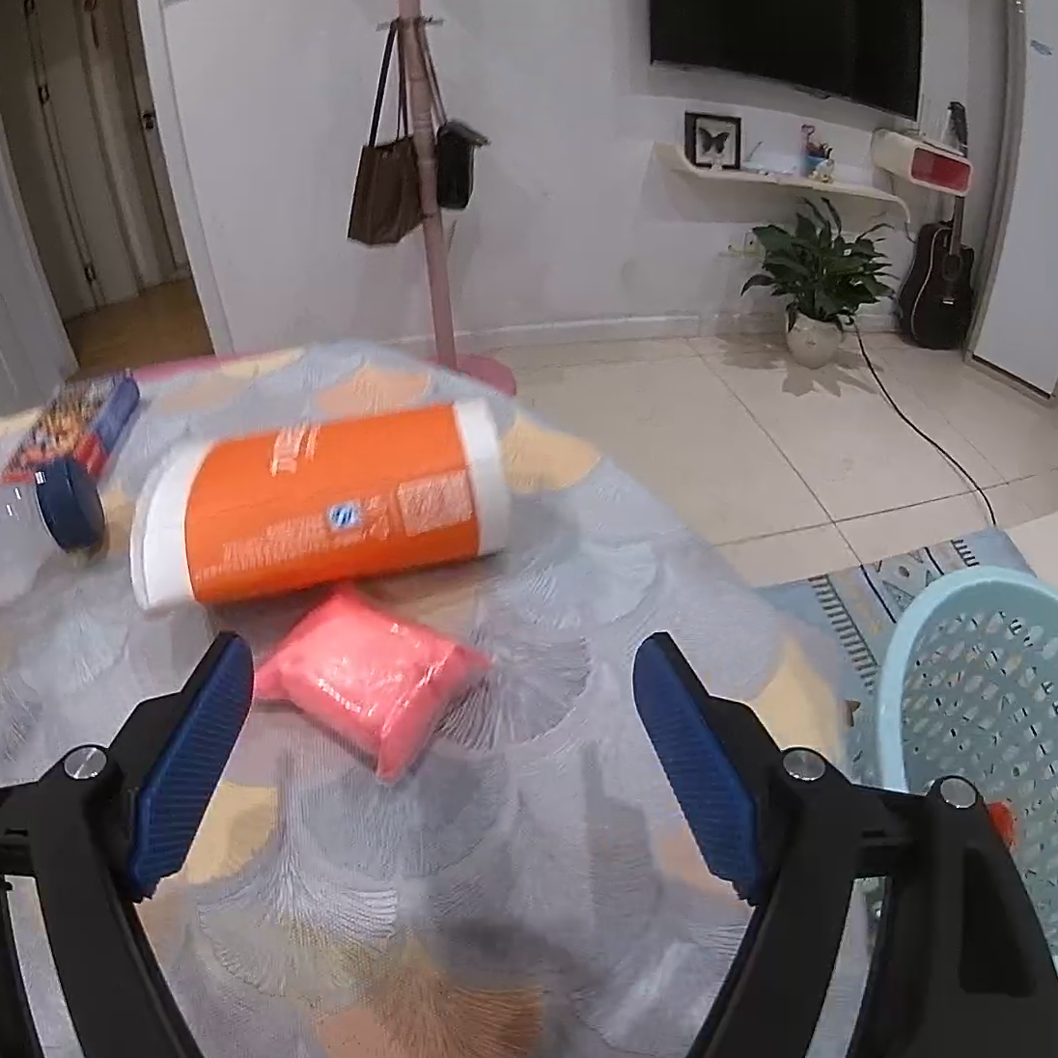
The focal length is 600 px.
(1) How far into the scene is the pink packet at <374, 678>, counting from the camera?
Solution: Around 5.8 in
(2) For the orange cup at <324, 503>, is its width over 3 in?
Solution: No
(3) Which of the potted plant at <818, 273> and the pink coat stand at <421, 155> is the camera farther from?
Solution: The potted plant
